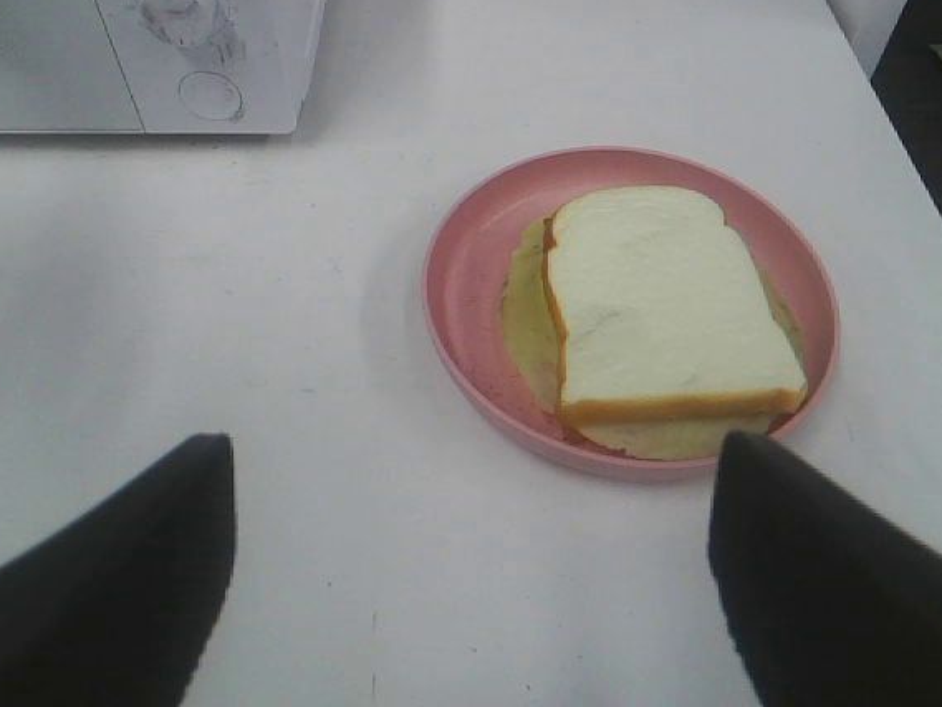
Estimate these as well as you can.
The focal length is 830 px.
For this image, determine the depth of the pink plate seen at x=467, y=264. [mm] Close to 450 mm.
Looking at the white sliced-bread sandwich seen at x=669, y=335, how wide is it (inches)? Close to 4.0 in.
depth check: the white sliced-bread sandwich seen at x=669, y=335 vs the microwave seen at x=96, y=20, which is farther My answer is the microwave.
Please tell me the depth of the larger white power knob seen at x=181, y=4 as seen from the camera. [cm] 42.8 cm.
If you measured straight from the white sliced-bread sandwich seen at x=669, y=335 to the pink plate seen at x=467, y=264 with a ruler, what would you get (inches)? I get 4.9 in.
